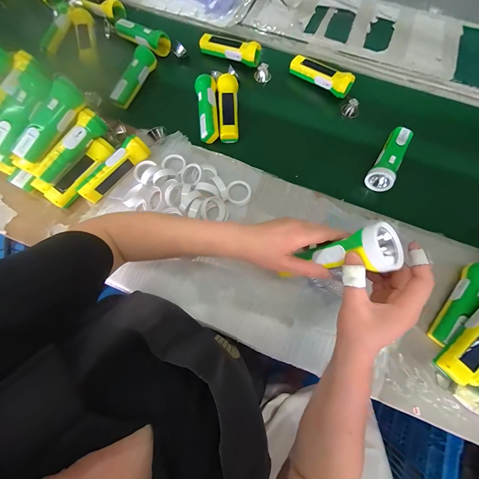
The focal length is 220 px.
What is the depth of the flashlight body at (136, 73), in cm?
54.9
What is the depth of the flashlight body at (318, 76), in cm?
56.7
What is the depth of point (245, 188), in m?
0.45
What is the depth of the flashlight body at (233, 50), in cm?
58.3
